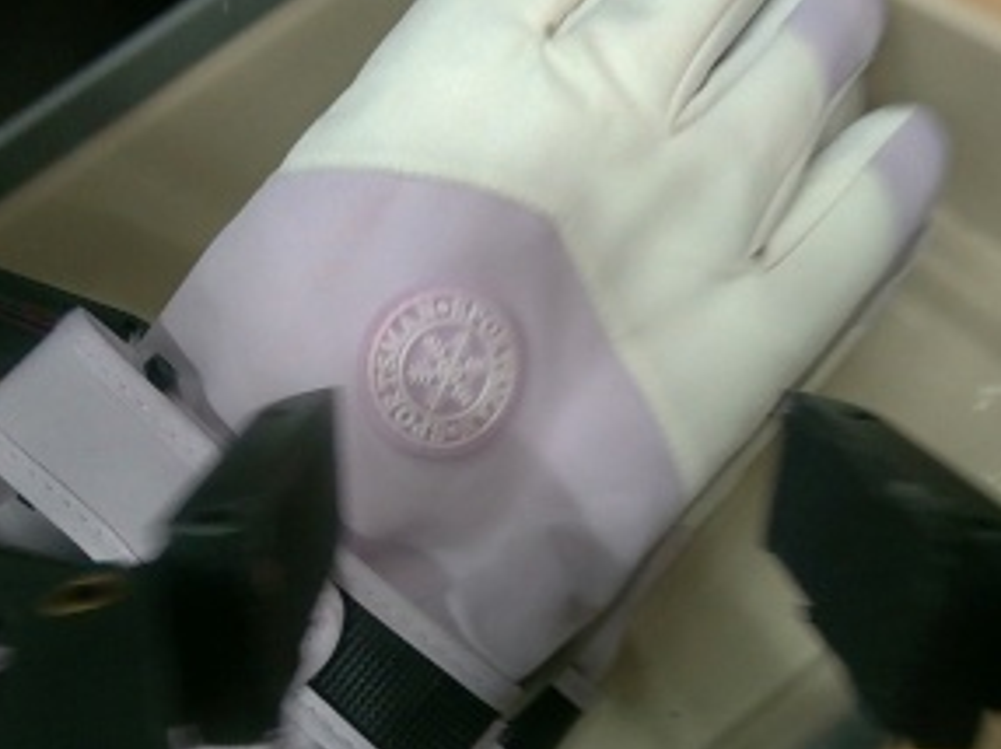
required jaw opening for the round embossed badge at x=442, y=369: 0.027 m
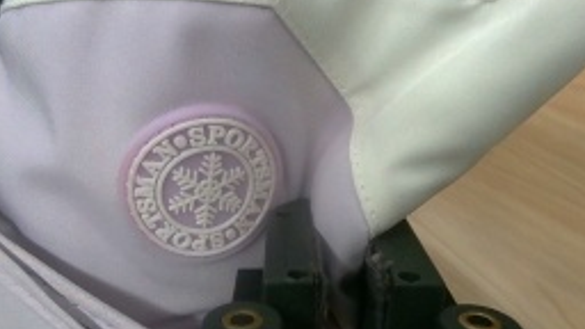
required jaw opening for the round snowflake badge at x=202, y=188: 0.024 m
